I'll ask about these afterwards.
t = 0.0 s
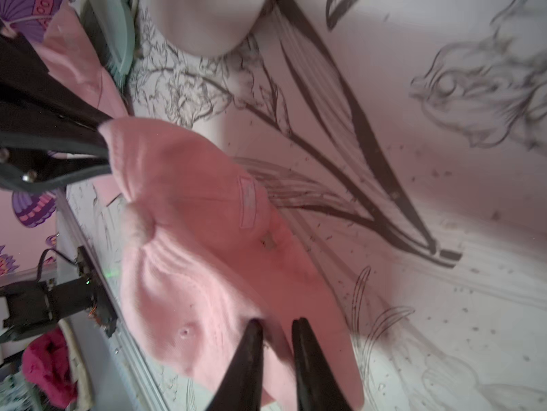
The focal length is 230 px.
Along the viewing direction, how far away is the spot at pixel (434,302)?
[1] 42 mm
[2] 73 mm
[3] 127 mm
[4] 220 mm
3
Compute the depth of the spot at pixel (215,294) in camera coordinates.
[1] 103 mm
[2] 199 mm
1
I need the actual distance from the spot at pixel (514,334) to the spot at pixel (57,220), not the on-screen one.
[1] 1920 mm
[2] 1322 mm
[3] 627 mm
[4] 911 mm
4
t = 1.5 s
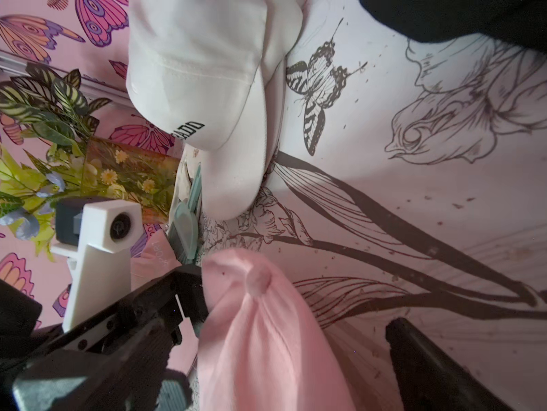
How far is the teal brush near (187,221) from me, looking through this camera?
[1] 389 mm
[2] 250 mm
1
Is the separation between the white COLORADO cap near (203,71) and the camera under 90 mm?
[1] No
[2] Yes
1
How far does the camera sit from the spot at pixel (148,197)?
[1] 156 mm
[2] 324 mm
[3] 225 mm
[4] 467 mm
4
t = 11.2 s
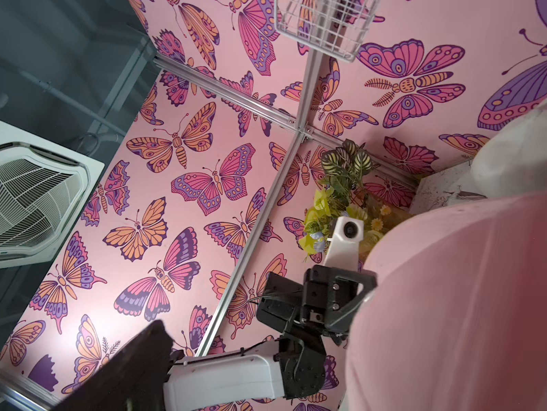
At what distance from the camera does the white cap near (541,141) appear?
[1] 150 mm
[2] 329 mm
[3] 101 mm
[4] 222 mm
4
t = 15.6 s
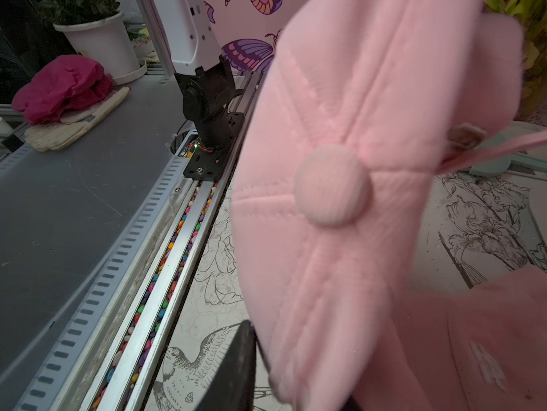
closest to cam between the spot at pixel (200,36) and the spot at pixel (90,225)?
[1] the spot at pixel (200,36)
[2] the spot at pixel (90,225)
1
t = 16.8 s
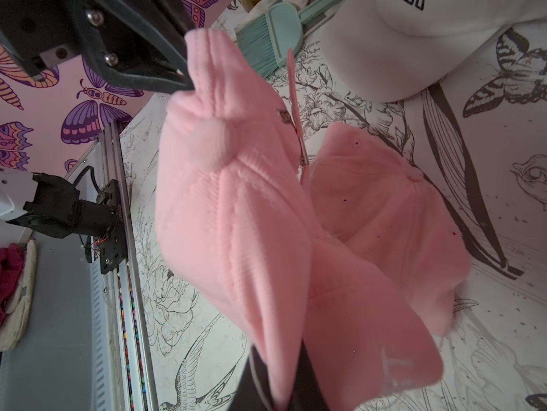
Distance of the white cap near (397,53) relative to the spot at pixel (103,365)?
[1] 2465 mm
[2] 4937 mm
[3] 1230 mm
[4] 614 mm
4
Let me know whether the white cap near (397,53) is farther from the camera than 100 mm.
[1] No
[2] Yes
2
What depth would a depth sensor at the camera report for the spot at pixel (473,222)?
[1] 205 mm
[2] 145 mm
1
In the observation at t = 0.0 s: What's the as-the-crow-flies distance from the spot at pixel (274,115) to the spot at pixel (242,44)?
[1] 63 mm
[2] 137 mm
1
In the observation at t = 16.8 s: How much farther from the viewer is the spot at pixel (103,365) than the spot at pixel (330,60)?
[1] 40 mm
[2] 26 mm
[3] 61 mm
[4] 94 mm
4
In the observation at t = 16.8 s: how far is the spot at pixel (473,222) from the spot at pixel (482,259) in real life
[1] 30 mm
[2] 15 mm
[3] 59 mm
1
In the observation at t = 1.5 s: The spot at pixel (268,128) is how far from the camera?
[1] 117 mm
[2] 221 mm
2
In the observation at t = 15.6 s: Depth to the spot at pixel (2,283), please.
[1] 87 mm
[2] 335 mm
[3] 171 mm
2
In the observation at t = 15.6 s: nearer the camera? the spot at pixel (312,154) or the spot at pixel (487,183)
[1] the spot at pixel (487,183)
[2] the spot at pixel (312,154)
2
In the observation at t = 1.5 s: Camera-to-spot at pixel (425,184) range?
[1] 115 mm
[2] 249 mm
1
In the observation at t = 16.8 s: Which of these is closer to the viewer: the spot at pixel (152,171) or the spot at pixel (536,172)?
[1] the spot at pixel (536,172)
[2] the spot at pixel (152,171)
1
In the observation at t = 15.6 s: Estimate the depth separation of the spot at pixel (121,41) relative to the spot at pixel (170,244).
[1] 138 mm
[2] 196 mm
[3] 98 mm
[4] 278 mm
4
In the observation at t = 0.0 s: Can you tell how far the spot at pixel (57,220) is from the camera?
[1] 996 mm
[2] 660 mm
2
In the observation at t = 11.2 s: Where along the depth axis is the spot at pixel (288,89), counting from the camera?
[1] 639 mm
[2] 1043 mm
1
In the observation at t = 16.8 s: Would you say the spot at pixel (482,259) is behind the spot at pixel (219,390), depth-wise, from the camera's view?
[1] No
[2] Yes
1
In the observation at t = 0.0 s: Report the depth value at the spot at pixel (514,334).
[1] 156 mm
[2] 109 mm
2
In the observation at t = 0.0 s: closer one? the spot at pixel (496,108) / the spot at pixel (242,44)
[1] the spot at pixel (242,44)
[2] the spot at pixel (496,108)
2
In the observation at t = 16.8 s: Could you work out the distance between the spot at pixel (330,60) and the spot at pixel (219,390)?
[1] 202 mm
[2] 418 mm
2
